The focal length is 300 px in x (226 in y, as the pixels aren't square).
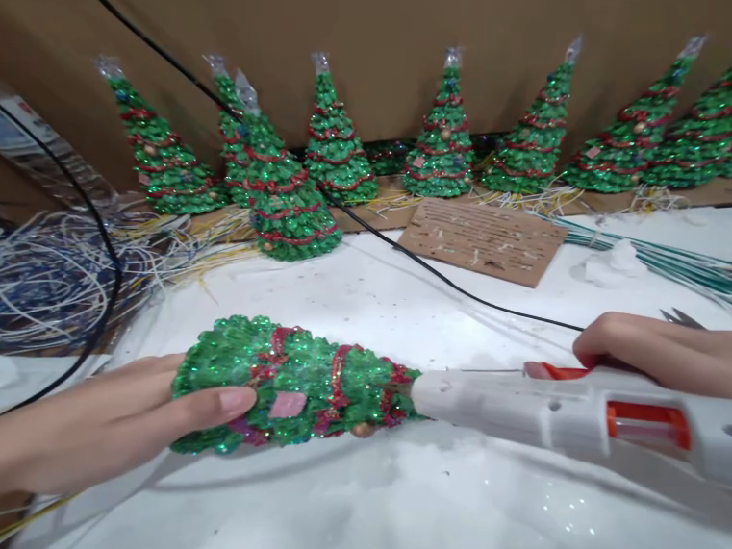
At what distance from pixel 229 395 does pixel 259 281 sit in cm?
21.8

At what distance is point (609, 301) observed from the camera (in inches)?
10.65

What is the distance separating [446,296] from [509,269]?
80mm

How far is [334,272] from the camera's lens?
334 millimetres

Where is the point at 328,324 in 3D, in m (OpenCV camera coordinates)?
(-0.033, 0.061, 0.274)

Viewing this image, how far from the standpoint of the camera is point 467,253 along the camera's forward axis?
0.329 m

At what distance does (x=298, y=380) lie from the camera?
5.96 inches

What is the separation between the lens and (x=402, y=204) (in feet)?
1.390

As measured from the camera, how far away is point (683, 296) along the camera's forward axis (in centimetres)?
26.2

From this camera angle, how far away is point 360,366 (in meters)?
0.168

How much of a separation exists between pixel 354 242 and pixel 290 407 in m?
0.277

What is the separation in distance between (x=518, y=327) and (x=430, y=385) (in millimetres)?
162

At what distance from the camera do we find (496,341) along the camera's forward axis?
0.240 metres

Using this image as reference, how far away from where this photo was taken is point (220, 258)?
359 millimetres

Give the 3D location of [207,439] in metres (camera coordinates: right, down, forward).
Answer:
(-0.074, 0.103, 0.137)

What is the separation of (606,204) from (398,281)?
1.077 ft

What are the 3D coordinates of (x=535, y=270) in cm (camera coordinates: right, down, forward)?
(17.6, -0.5, 30.2)

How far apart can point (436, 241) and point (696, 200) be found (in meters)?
0.383
